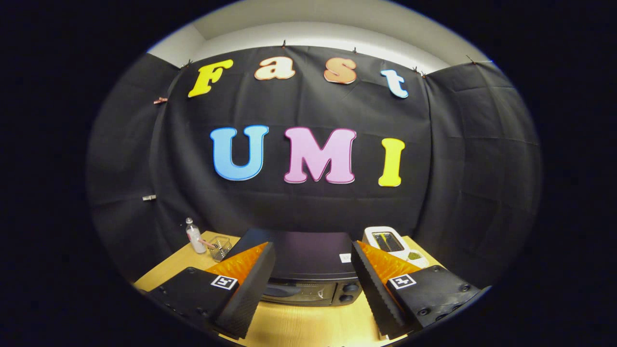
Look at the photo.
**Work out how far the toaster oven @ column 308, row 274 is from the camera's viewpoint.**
26.9 centimetres

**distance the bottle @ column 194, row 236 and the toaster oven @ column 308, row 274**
50.6 centimetres

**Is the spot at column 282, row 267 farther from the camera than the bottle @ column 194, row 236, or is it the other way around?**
the bottle @ column 194, row 236

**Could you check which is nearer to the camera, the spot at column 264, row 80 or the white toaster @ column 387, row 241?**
the white toaster @ column 387, row 241

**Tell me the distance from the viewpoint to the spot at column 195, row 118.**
68.5 centimetres

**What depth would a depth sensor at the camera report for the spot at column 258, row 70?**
69.5 centimetres

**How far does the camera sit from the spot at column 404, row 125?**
79.8 centimetres

